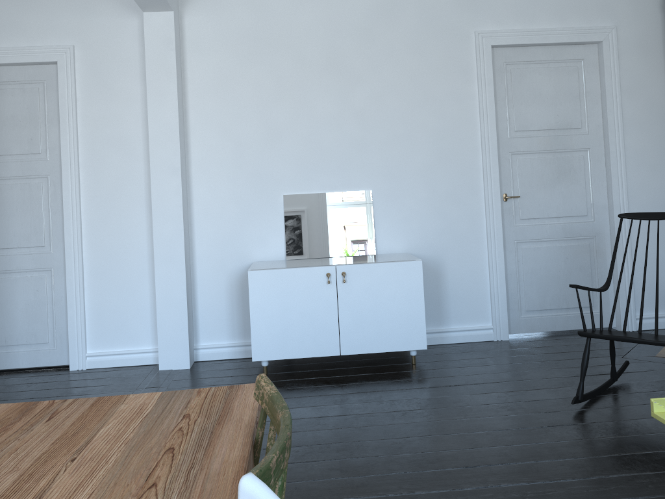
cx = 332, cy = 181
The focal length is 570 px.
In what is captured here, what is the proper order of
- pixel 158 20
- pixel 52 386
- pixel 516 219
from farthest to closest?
pixel 516 219
pixel 158 20
pixel 52 386

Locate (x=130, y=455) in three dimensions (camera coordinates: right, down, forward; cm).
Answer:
(-40, 54, 113)

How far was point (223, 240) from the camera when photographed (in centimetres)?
444

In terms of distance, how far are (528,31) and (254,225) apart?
2687 mm

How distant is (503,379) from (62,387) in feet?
9.66

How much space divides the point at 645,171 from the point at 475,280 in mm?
1661

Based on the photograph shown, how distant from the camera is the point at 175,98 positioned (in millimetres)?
4252

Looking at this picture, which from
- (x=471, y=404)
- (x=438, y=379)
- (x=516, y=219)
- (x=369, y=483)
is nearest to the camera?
(x=369, y=483)

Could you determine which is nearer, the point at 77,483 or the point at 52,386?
the point at 77,483

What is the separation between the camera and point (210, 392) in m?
1.48

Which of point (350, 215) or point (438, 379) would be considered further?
point (350, 215)

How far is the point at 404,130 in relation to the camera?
4.55 metres

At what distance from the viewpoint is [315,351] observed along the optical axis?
3.90 metres

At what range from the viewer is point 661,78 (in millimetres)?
4692

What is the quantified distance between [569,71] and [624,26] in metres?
0.57

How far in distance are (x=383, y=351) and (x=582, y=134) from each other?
2.43 m

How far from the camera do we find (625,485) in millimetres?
2271

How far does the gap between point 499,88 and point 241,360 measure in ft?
9.75

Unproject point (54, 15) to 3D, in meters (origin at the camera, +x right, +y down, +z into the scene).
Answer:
(-2.14, -1.28, 4.41)

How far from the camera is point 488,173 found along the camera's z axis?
456 cm

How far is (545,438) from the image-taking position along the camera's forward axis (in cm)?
273

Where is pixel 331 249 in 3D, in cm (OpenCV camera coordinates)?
(-1, 53, 444)
